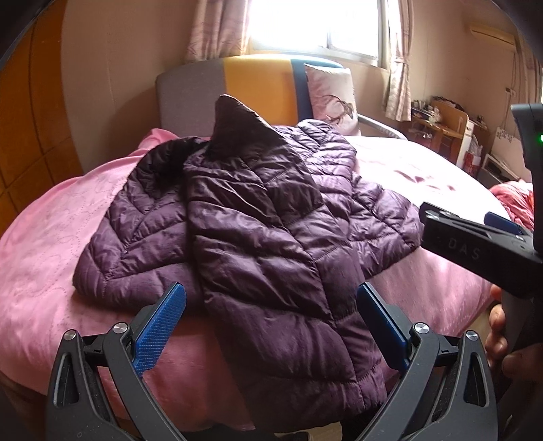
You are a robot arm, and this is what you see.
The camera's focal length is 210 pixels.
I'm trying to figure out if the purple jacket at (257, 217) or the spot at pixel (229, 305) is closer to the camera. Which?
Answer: The spot at pixel (229, 305)
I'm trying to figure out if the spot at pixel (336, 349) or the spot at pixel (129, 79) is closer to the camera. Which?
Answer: The spot at pixel (336, 349)
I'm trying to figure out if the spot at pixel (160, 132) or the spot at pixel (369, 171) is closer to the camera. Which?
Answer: The spot at pixel (369, 171)
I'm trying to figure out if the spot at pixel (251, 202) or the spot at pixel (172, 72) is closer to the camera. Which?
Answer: The spot at pixel (251, 202)
